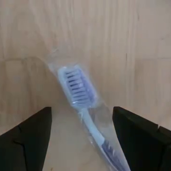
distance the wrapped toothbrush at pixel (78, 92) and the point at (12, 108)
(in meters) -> ~0.043 metres
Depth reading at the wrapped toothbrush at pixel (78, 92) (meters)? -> Roughly 0.103 metres.
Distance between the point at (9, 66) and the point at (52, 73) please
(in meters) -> 0.026 metres
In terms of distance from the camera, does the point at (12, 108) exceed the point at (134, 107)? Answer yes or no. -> No
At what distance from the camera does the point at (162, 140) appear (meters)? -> Depth: 0.064 metres.
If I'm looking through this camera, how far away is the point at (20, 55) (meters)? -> About 0.086 metres.
